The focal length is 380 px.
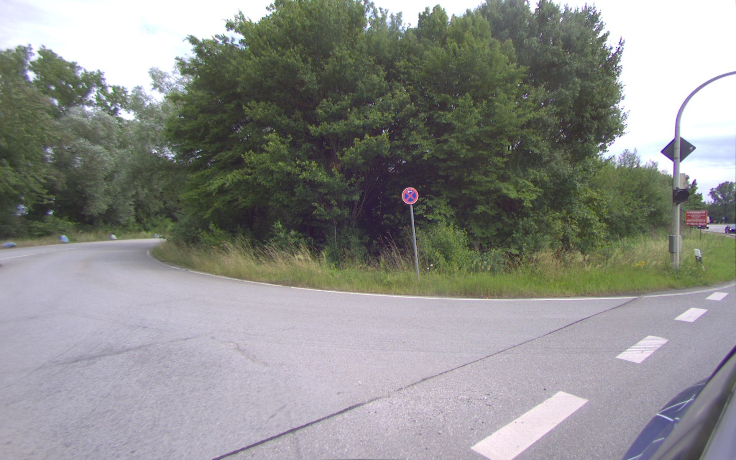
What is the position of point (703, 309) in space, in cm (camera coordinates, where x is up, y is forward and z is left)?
(-149, 705, -630)

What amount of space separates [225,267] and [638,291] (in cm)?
1147

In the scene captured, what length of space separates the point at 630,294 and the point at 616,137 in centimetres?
876

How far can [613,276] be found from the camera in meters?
9.66

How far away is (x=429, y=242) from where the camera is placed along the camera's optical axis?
436 inches

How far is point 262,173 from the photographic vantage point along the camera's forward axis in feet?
45.0

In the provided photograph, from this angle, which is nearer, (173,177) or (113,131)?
(173,177)

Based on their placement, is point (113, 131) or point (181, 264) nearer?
point (181, 264)

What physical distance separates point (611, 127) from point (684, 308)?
1003 cm

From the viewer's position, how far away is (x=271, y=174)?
14.2m

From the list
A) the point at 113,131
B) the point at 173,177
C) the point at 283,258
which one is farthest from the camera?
the point at 113,131

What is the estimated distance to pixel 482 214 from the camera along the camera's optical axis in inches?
533

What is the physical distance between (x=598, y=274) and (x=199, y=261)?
13.0 m

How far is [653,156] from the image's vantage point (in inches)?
1245

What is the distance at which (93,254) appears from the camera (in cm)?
2058

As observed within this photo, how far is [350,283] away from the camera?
9.60 meters

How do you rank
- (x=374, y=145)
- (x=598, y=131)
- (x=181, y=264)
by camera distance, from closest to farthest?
1. (x=374, y=145)
2. (x=598, y=131)
3. (x=181, y=264)

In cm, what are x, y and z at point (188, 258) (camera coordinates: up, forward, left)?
(-125, 1526, 698)

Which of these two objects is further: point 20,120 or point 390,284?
point 20,120

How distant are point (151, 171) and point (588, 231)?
91.4 ft

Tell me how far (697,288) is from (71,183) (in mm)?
48358

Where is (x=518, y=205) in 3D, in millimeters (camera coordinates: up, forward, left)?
(736, 14188, -5783)

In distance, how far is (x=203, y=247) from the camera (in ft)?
49.6
